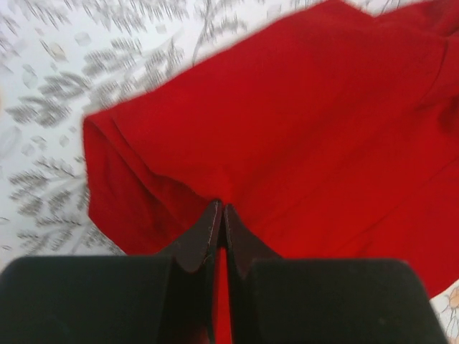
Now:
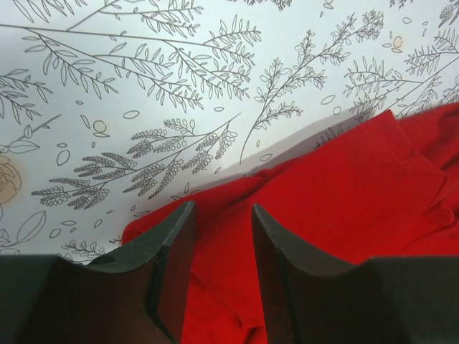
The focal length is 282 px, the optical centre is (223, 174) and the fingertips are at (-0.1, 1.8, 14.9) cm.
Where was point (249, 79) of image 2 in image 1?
out of view
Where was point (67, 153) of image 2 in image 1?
[32, 74]
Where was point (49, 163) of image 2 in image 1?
[19, 83]
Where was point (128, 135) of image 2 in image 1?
[81, 57]
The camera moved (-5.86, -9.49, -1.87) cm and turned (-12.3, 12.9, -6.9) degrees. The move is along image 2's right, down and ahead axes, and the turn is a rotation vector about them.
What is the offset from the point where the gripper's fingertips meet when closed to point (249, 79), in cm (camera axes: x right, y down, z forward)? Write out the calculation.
Same point in image 1: out of view, so can't triangulate
Depth by eye: about 15.9 cm
Right of the camera = (x - centre x) * depth / focal length = (249 - 223) * 15.9 / 282 = 1.5 cm
Down from the camera = (y - centre y) * depth / focal length = (79 - 174) * 15.9 / 282 = -5.4 cm
Offset = (right, down, depth) - fingertips = (1.5, -5.4, 15.9) - (-0.1, 1.8, 14.9) = (1.6, -7.2, 1.0) cm
Is that point where the fingertips would close? no
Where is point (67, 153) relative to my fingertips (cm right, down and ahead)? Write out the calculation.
Same point in image 1: (32, 74)
Lens distortion: small
Corrected for the turn = (32, 74) rotated by (12.3, -12.9, 6.9) degrees = (-94, -72)
Shift in y = -72 - 153 = -225 px
Pixels from centre = -72 - 174 = -246 px
Depth = (focal length * move down - pixels from centre * move ahead) / shift = (282 * (-9.49) - (-246) * (-1.87)) / (-225) = (-2676.18 - 460.02) / (-225) = -3136.2 / (-225) = 13.9 cm
Right of the camera = (x - centre x) * depth / focal length = (67 - 223) * 13.9 / 282 = -7.7 cm
Down from the camera = (y - centre y) * depth / focal length = (153 - 174) * 13.9 / 282 = -1.0 cm
Offset = (right, down, depth) - fingertips = (-7.7, -1.0, 13.9) - (-0.1, 1.8, 14.9) = (-7.6, -2.8, -1.0) cm
Is that point where the fingertips would close? no
